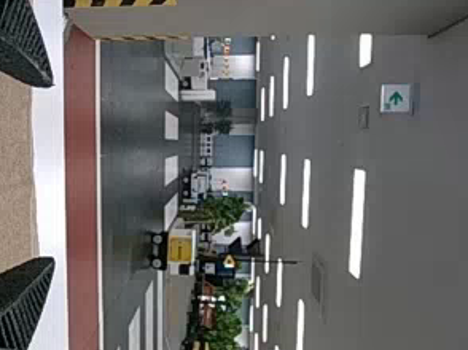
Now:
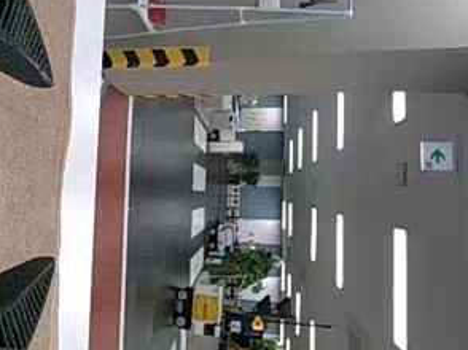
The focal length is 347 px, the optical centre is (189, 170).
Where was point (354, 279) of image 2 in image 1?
[318, 218]
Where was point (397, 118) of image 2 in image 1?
[362, 62]
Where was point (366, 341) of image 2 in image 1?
[327, 272]
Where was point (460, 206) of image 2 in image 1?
[414, 145]
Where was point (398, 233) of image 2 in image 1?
[358, 173]
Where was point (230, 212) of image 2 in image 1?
[203, 161]
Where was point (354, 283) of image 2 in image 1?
[317, 222]
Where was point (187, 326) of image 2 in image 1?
[163, 267]
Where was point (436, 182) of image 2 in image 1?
[394, 123]
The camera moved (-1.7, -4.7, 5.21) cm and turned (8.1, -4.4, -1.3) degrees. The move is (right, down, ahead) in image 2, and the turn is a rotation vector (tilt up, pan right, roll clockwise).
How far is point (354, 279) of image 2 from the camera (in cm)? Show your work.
Match in image 1: (318, 218)
Lens distortion: small
Corrected for the turn = (318, 218) rotated by (-8.1, 4.4, 1.3) degrees = (352, 275)
Parallax in y = 275 - 279 = -4 px, too small to triangulate
Depth by eye: about 524.4 cm
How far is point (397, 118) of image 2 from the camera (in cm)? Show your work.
Match in image 1: (362, 62)
Lens distortion: small
Corrected for the turn = (362, 62) rotated by (-8.1, 4.4, 1.3) degrees = (392, 115)
Parallax in x = 392 - 397 = -5 px, too small to triangulate
Depth by eye: about 378.1 cm
